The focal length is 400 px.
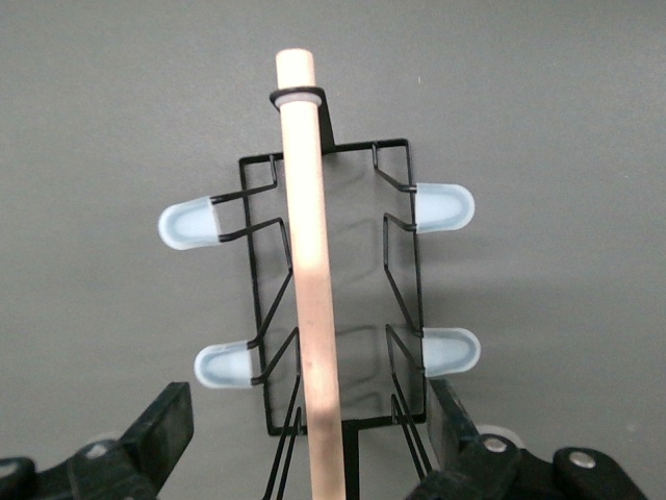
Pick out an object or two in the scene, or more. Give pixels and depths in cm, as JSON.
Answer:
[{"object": "handle", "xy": [313, 281], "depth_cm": 14.8}]

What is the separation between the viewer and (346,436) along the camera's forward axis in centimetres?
33.2

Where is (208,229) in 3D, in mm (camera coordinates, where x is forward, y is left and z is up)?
(167, 53, 10)

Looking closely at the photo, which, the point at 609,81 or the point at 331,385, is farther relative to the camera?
the point at 609,81

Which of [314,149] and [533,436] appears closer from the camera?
[314,149]

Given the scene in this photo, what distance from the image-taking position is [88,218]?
32.2 cm

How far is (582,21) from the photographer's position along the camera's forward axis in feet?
0.988

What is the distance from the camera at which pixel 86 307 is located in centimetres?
32.8

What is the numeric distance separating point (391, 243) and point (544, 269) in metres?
0.123

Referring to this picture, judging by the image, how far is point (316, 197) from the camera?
145 millimetres

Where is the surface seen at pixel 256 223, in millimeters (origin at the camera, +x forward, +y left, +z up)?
(320, 63, 25)

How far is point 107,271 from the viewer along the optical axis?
1.068 ft

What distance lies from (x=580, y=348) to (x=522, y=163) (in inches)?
6.16

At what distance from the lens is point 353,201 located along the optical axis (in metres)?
0.316

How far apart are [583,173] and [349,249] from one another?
0.628ft

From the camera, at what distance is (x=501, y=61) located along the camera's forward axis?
0.305 meters

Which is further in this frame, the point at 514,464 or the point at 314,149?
the point at 314,149

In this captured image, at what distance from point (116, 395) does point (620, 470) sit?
0.354 metres
